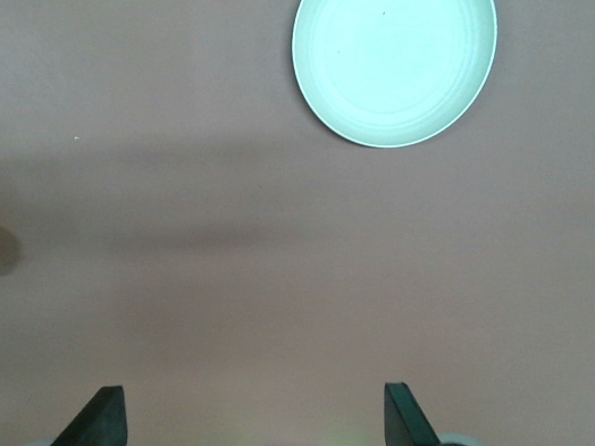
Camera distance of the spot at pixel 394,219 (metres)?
From the lens, the spot at pixel 394,219 is about 0.58m away.
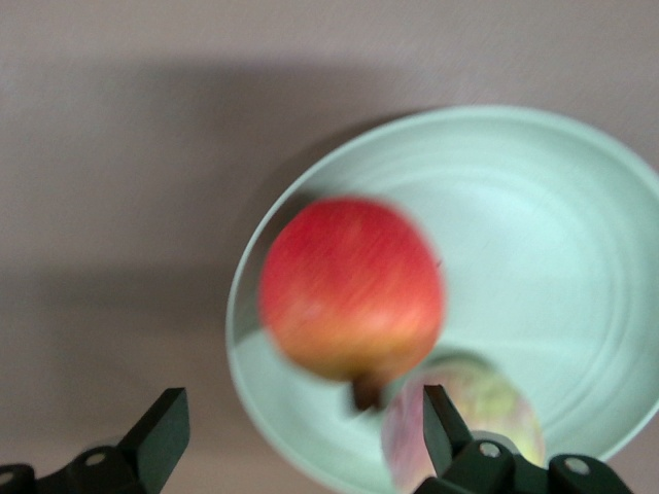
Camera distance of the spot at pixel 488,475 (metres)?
From the lens, the spot at pixel 488,475 is about 0.09m away.
